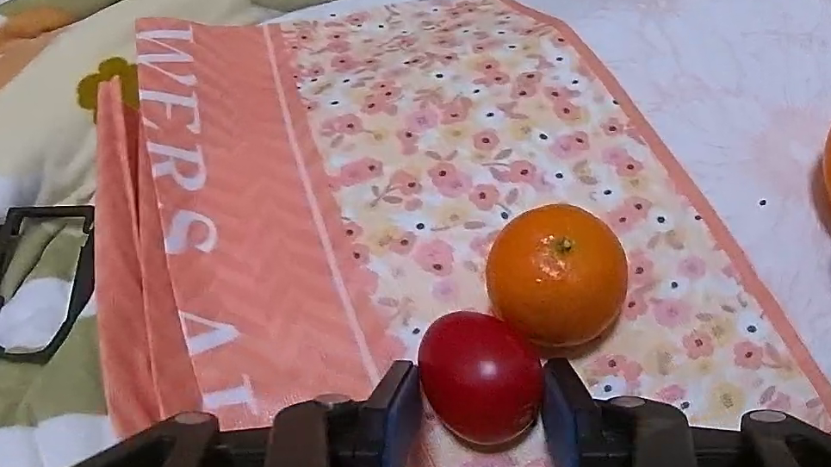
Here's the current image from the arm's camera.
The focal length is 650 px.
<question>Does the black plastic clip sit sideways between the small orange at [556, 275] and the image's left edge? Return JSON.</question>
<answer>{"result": "yes"}</answer>
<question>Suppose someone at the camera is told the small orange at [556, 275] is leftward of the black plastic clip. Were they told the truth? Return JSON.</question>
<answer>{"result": "no"}</answer>
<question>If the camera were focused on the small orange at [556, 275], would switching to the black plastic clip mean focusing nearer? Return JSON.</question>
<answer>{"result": "no"}</answer>
